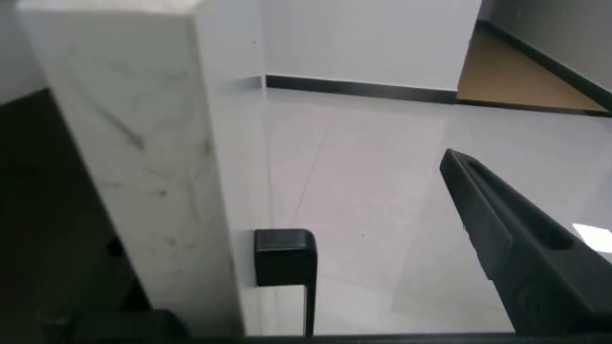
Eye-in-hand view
> Does pixel (562,58) lie beyond 0.9 metres of the camera? (yes/no)
Yes.
> Pixel (386,84) and pixel (465,170): which one is nearer to the camera?
Pixel (465,170).
> In the actual world, pixel (386,84) is how far from pixel (562,58)?
1.54 metres.
